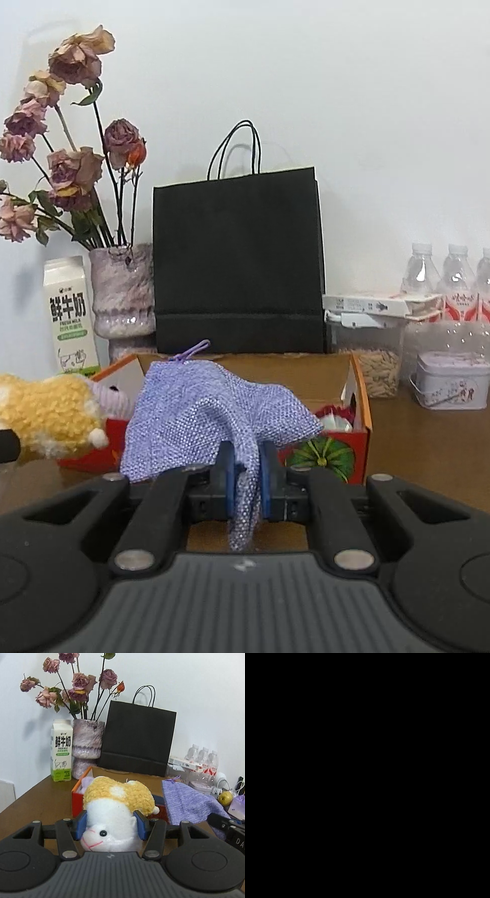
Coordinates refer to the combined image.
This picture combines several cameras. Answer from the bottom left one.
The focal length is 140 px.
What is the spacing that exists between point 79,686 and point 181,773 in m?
0.49

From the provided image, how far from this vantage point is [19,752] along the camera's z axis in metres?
0.62

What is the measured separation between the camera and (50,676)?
0.50 m

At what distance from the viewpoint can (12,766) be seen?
0.65 m

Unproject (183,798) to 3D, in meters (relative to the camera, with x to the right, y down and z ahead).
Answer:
(0.094, 0.035, 0.199)

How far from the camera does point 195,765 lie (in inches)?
18.84

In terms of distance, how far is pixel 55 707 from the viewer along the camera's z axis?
398mm

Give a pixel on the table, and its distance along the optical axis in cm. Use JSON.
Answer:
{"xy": [23, 807], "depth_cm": 29.9}

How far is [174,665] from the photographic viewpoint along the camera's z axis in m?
0.47

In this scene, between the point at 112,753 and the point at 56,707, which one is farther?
the point at 112,753

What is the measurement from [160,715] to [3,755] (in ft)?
2.88

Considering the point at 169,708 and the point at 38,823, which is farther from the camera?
the point at 169,708

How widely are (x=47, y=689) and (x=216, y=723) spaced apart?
73.6 centimetres

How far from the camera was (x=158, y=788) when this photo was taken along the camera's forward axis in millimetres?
531

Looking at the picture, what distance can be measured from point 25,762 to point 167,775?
72.1 centimetres

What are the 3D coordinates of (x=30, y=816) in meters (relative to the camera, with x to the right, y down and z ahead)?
(-0.221, 0.099, 0.276)

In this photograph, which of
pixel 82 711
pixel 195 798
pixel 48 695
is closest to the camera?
pixel 195 798

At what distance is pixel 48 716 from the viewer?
56.5 cm
